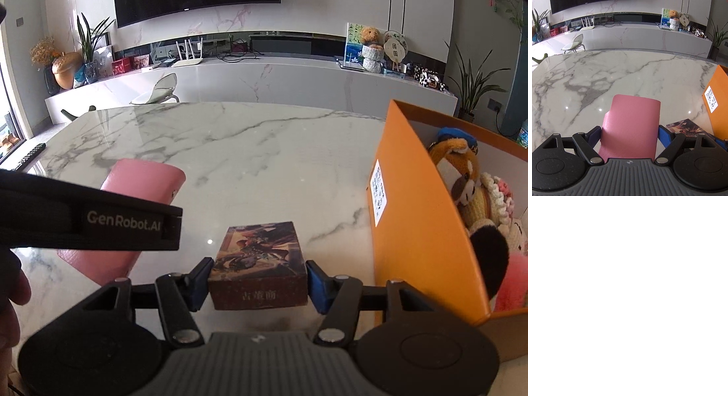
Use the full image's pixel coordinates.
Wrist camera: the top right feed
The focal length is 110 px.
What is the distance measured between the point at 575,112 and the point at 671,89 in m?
0.267

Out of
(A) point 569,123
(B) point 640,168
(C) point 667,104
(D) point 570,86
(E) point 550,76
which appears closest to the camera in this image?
(B) point 640,168

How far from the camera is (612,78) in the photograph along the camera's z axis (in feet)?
1.110

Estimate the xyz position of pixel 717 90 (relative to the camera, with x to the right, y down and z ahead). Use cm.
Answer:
(21.4, -2.1, 21.4)

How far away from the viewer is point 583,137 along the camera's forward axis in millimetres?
94

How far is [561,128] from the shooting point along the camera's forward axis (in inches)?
8.72

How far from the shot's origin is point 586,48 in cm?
140.3

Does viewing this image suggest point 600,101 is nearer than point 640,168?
No

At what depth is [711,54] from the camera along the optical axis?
138.6cm

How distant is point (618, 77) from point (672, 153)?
11.75 inches

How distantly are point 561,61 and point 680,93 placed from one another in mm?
511

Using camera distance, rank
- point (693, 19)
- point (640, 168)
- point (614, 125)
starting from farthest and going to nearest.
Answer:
point (693, 19)
point (614, 125)
point (640, 168)

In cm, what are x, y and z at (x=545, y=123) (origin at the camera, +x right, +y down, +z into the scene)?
(-21.8, 6.4, 22.7)

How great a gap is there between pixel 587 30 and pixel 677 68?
135.7 cm

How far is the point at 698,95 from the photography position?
296 mm

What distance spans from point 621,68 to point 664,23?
144.4 cm

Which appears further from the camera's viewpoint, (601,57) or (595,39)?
(595,39)

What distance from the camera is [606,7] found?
117.3cm

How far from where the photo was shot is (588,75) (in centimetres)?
35.0

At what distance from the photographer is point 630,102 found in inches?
5.69

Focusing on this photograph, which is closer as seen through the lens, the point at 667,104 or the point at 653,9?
the point at 667,104

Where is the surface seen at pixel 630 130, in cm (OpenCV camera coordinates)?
(0.0, 3.7, 12.6)

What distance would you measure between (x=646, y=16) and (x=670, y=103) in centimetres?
158.2
